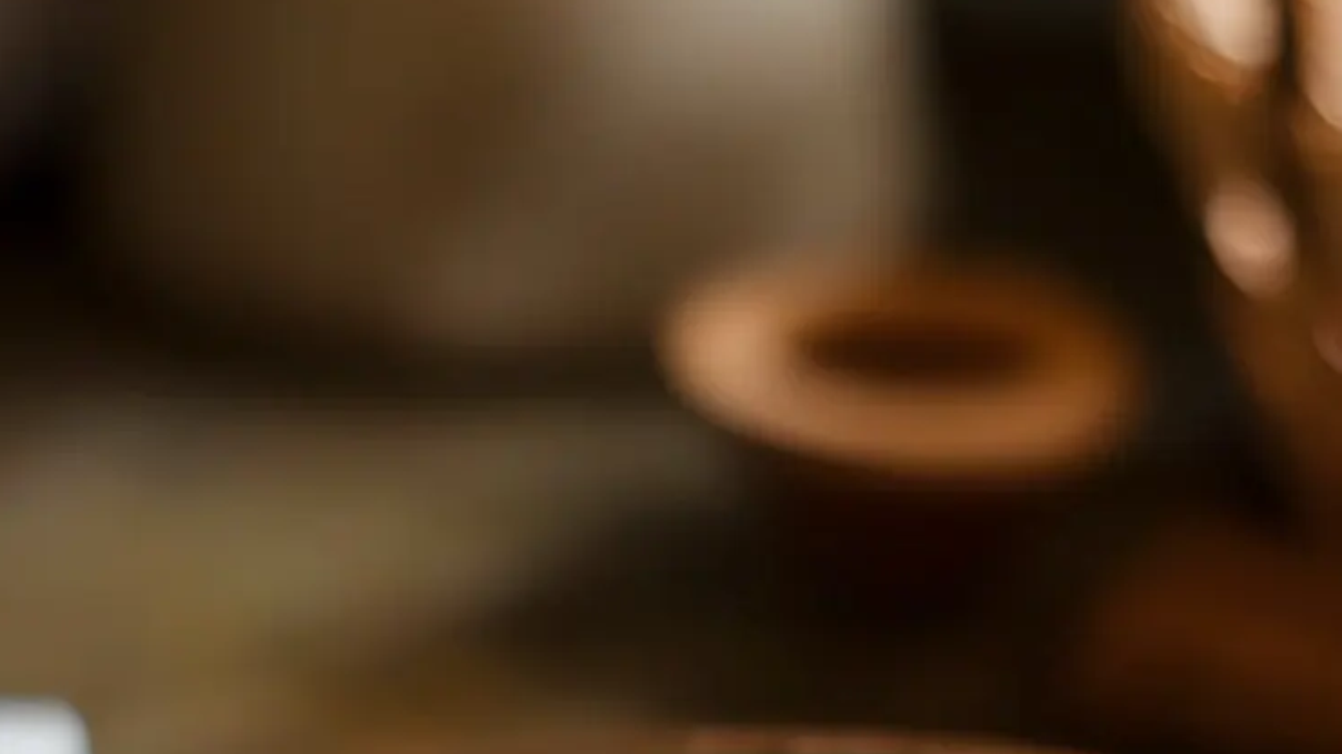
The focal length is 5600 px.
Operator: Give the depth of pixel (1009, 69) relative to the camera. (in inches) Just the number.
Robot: 44.4
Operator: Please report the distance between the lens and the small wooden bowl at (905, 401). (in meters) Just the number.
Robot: 0.865
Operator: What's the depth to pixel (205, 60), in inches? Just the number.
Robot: 36.7
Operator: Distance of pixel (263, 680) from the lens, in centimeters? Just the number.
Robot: 81.9
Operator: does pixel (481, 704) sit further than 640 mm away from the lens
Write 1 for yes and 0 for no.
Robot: 1
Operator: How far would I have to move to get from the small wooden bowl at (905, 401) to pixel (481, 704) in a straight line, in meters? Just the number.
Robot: 0.094
